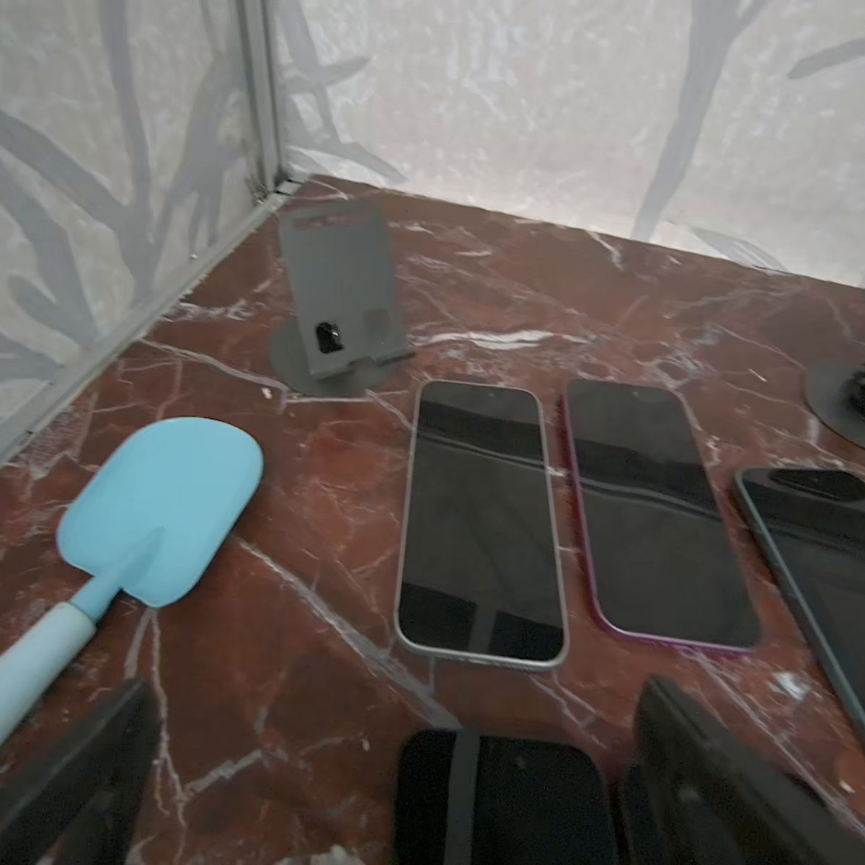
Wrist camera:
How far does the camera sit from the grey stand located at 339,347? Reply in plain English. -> I'd estimate 27.4 centimeters.
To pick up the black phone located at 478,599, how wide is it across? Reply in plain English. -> I'd put it at 7.1 centimeters.
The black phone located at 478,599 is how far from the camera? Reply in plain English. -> It's roughly 20.7 centimeters from the lens.
